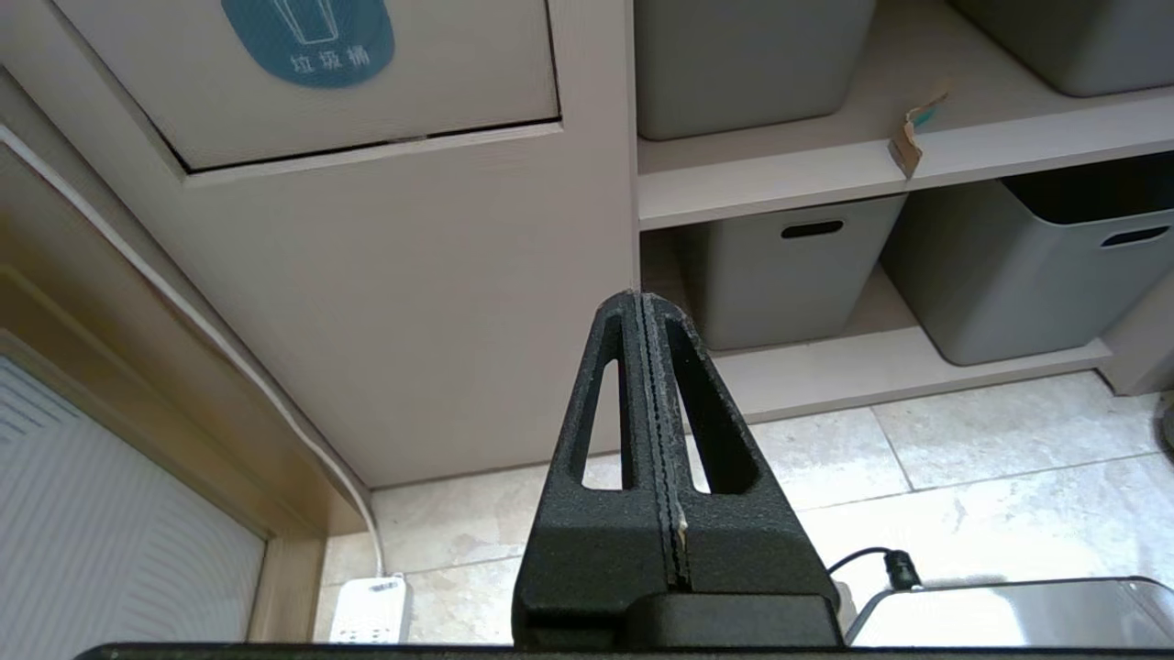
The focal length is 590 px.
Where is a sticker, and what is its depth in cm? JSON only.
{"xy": [319, 42], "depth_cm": 39.6}
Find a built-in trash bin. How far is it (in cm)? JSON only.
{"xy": [1024, 255], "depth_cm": 71.2}
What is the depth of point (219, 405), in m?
0.625
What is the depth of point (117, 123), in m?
0.413
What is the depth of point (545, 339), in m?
0.673
